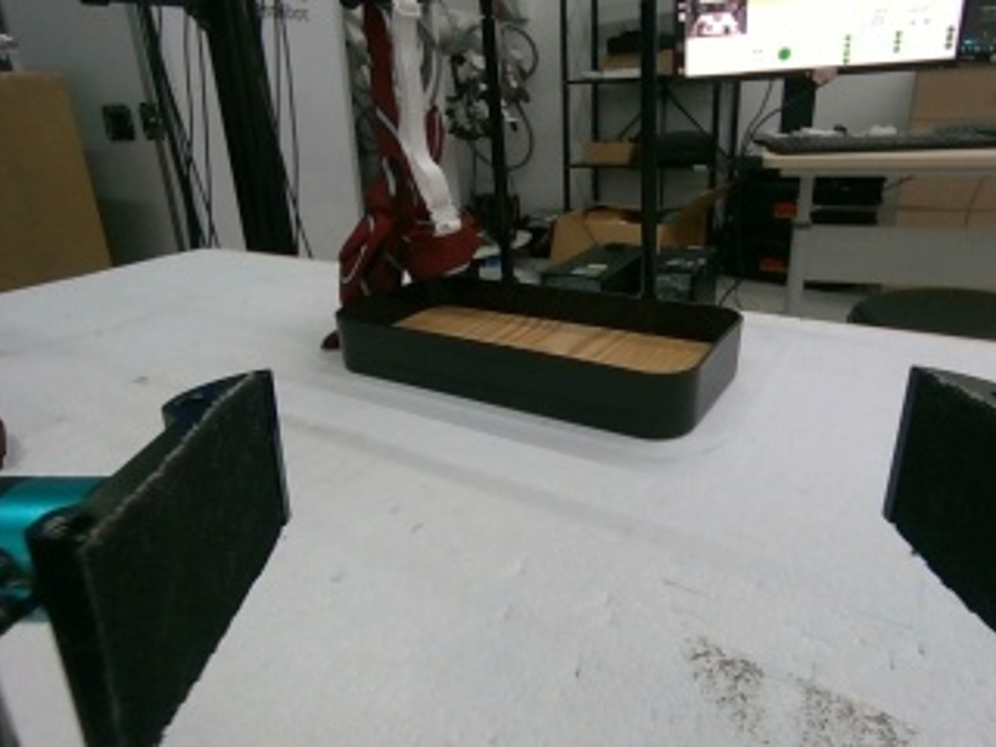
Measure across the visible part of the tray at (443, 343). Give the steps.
True size ≈ 19.7 cm
Edge pixels: (341, 332), (734, 378)
Size in pixels = √((734 − 341)² + (378 − 332)²) = 396 px
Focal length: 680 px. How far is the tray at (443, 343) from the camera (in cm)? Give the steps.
Depth = focal length × true size ÷ size in pixels = 680 × 19.7 ÷ 396 = 33.8 cm
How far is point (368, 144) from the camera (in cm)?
309.3
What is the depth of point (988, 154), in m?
1.19
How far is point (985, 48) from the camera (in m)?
1.43
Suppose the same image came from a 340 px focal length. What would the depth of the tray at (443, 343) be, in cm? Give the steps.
Depth = focal length × true size ÷ size in pixels = 340 × 19.7 ÷ 396 = 16.9 cm
